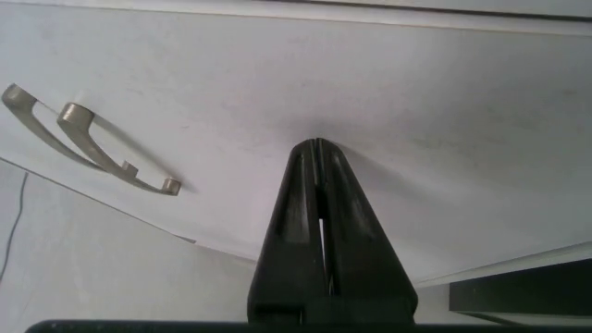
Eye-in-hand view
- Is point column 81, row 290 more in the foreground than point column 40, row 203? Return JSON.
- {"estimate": true}
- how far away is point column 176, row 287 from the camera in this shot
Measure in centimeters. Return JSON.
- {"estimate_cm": 88.4}
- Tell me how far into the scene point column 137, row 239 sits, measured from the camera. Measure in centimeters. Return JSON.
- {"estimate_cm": 96.4}
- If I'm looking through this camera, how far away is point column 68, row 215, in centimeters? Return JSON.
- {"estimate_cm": 104.7}
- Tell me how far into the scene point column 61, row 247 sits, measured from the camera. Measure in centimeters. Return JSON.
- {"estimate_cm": 100.5}
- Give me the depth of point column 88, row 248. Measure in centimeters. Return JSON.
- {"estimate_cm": 98.5}
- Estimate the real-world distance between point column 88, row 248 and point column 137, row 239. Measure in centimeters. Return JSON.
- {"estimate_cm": 17.7}
